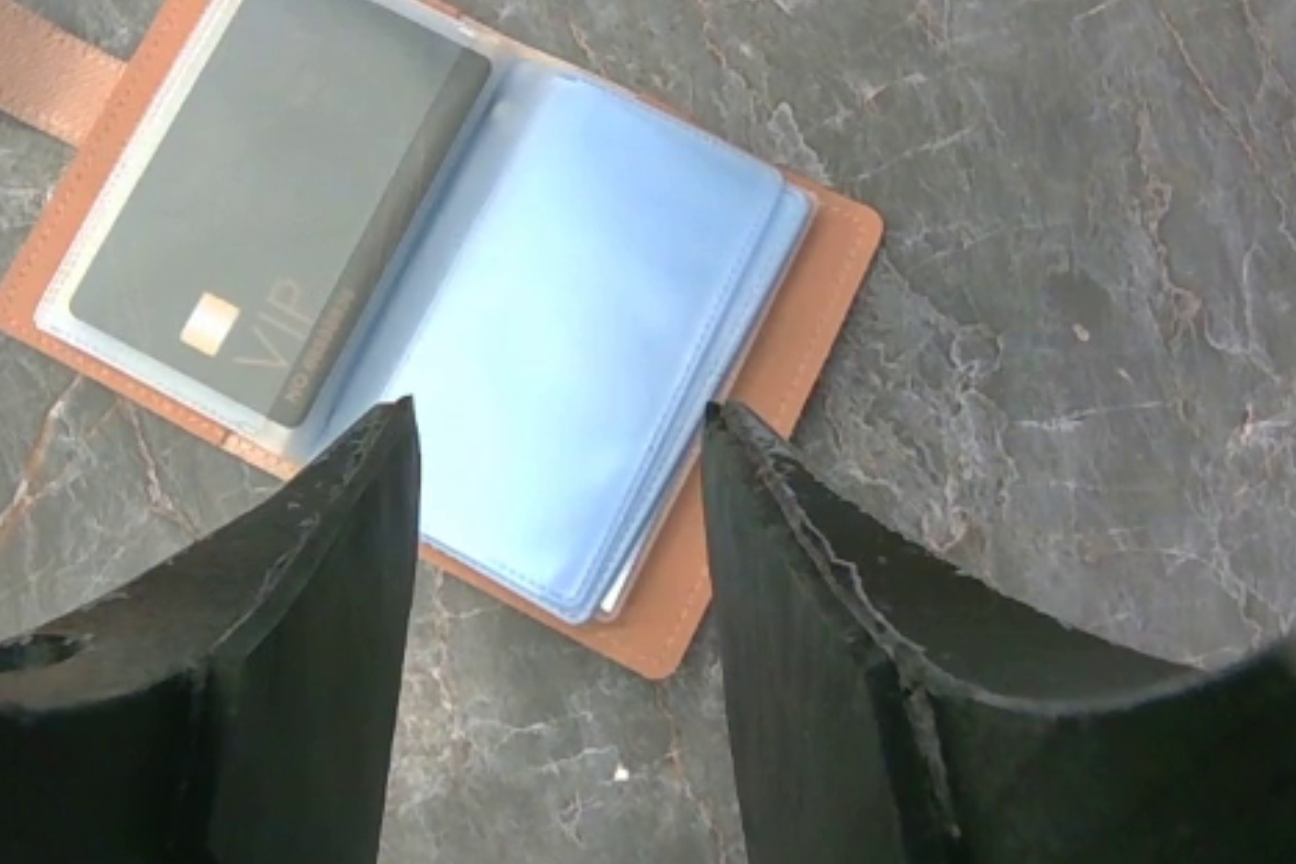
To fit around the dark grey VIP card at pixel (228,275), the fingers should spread 5.4 cm.
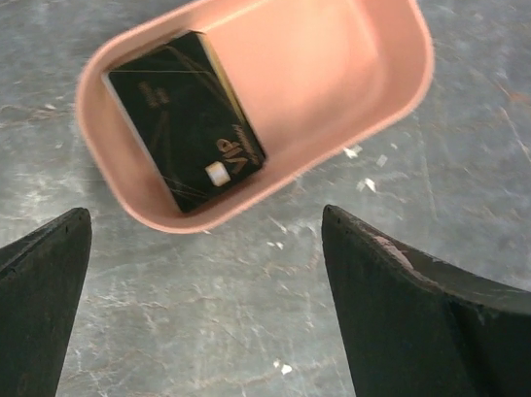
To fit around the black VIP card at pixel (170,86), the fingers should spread 5.7 cm.
